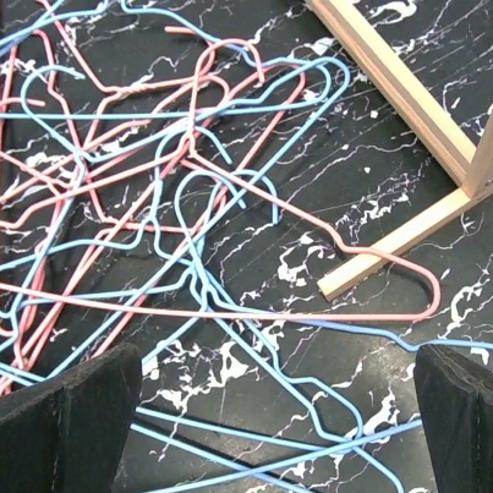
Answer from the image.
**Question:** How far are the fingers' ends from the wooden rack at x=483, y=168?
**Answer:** approx. 21.3 centimetres

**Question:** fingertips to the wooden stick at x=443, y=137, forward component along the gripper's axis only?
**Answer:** approx. 21.7 centimetres

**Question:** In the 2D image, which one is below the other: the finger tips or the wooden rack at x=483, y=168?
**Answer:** the finger tips

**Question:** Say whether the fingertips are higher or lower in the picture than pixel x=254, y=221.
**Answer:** lower

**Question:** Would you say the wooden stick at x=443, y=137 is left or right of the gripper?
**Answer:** right

